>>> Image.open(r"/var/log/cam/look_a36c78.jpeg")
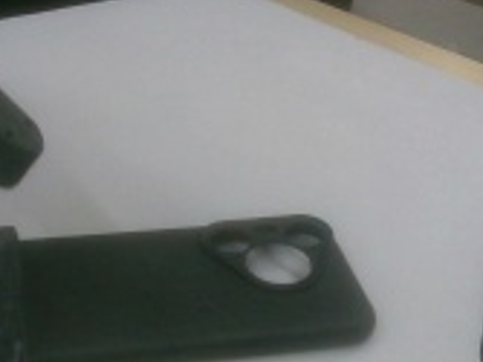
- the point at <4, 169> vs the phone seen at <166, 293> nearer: the point at <4, 169>
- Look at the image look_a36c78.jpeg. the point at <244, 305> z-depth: 260 mm
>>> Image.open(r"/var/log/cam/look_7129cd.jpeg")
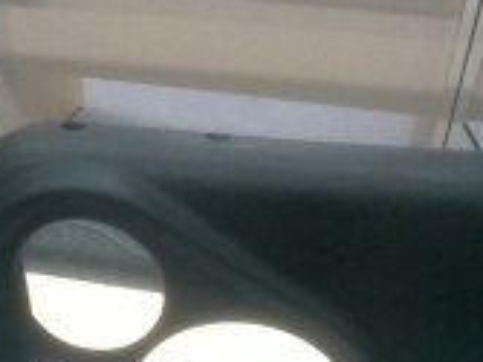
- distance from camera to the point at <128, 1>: 1518 mm
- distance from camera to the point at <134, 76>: 1620 mm
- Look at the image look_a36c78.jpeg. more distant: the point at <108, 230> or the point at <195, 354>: the point at <108, 230>
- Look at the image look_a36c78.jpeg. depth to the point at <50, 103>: 418 mm
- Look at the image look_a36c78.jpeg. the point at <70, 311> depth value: 250 mm
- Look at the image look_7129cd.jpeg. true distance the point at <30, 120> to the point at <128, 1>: 506 mm
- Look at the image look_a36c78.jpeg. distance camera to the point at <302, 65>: 502 mm
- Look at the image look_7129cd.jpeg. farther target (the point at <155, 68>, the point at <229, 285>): the point at <155, 68>
